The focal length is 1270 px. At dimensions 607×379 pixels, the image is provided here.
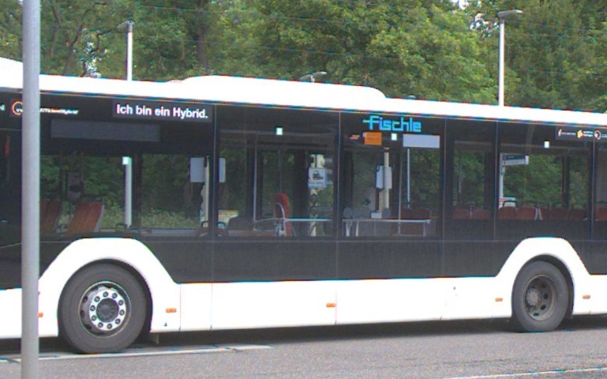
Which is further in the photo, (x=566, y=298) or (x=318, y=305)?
(x=566, y=298)

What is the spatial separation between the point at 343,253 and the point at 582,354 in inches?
122

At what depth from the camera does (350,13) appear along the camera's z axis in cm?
4226

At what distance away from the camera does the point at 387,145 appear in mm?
18150

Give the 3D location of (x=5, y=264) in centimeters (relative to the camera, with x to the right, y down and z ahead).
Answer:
(-306, 74, 1361)

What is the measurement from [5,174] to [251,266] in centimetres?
288

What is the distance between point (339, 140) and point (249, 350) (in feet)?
8.88

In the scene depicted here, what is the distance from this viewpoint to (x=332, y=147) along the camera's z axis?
16.3 m

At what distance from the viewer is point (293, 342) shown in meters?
15.6

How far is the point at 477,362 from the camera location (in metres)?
13.5

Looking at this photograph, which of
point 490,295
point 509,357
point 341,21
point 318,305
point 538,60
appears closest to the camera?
point 509,357

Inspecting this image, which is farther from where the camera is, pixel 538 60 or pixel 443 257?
pixel 538 60

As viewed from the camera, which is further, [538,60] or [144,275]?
[538,60]

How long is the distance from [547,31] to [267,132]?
5414cm

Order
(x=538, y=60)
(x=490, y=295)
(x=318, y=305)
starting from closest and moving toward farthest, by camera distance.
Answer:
(x=318, y=305) < (x=490, y=295) < (x=538, y=60)

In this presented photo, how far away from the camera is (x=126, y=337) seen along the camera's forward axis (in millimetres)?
14319

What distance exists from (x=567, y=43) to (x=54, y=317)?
55.3 m

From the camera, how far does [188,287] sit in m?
14.5

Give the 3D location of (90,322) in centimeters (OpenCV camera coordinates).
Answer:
(-229, 137, 1412)

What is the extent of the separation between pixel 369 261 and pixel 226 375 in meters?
3.65

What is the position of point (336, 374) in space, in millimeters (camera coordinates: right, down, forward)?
(320, 1711, 12350)

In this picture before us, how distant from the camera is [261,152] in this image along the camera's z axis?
17.6 metres

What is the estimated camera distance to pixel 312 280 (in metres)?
15.3
